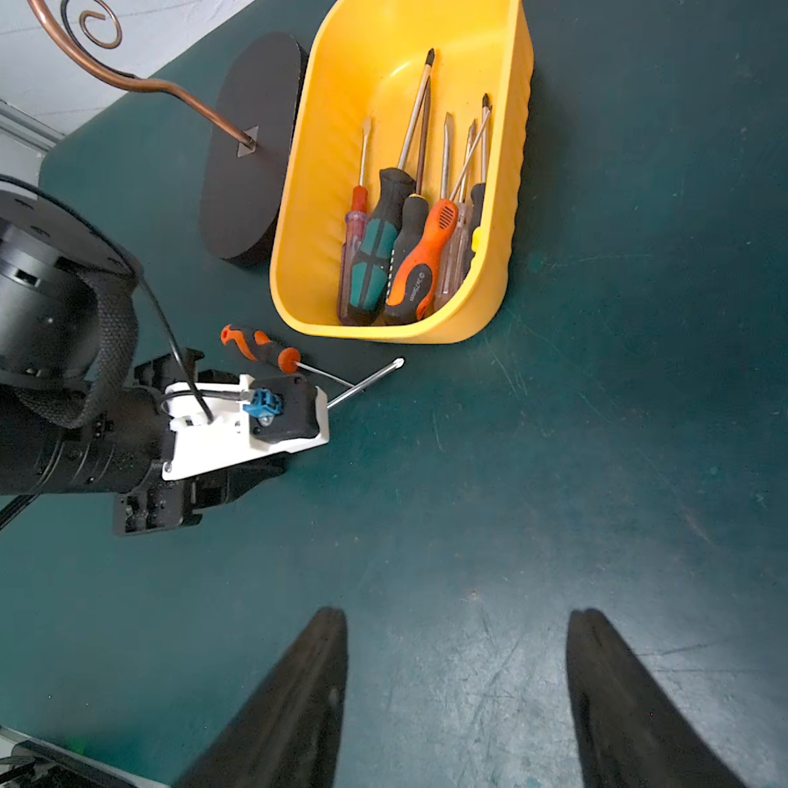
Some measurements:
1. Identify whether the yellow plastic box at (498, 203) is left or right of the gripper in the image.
Right
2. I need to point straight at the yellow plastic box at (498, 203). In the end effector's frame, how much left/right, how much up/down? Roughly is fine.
3 centimetres right / 6 centimetres up
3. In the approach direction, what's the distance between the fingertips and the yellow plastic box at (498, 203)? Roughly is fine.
~22 centimetres
